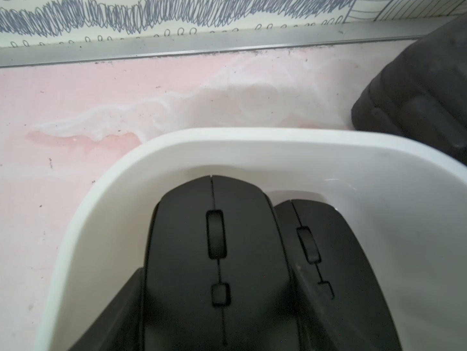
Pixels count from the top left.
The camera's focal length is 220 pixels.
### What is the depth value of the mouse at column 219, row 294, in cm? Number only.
7

